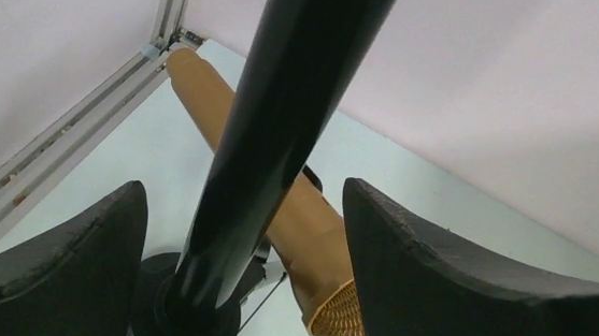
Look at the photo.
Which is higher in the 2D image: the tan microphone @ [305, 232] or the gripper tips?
The gripper tips.
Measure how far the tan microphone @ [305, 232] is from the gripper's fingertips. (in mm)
~72 mm.
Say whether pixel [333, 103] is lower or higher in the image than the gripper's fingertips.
Higher.
